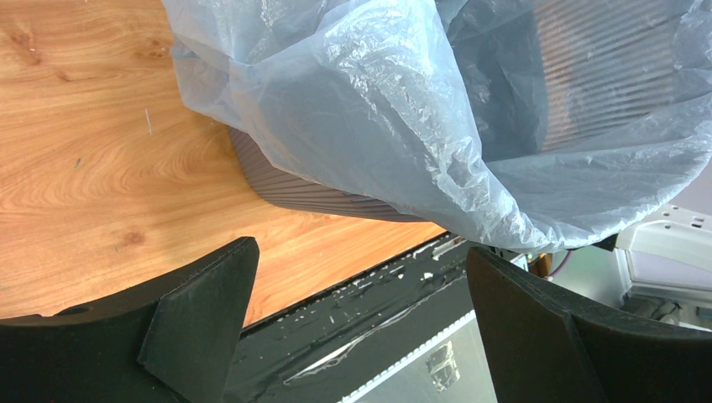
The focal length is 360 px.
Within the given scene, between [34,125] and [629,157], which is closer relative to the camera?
[629,157]

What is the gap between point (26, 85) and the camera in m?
0.280

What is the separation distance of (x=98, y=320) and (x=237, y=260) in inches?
2.52

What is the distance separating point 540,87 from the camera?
10.92 inches

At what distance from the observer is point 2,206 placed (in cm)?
27.0

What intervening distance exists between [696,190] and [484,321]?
2.529ft

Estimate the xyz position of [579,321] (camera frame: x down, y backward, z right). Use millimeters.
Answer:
(24, -73, 44)

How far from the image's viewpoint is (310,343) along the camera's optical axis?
1.286 feet

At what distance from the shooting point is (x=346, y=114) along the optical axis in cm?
9.6

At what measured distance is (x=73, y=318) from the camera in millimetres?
66

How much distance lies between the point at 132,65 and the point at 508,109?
0.326 meters

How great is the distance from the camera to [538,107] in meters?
0.278

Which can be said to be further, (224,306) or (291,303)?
(291,303)

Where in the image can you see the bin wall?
[311, 190]

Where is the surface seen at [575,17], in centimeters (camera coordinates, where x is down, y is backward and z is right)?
(-13.4, -25.5, 15.2)

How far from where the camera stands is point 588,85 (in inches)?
9.92

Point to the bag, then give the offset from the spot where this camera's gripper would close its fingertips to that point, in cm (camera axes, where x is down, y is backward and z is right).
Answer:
[378,126], offset (-3.9, 5.5, 0.5)

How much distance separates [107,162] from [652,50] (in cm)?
41.1

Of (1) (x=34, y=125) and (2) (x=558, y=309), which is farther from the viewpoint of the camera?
(1) (x=34, y=125)
